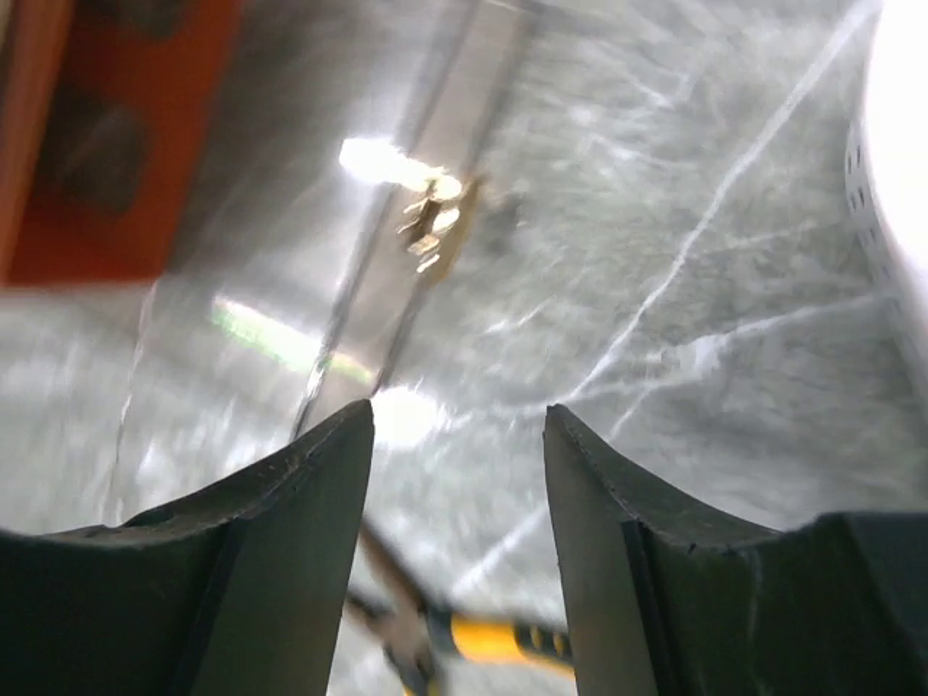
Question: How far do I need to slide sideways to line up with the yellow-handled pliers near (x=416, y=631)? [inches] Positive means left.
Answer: 0.8

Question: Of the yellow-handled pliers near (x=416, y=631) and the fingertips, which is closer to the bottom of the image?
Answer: the yellow-handled pliers near (x=416, y=631)

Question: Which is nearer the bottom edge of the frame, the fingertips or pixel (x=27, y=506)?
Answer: pixel (x=27, y=506)

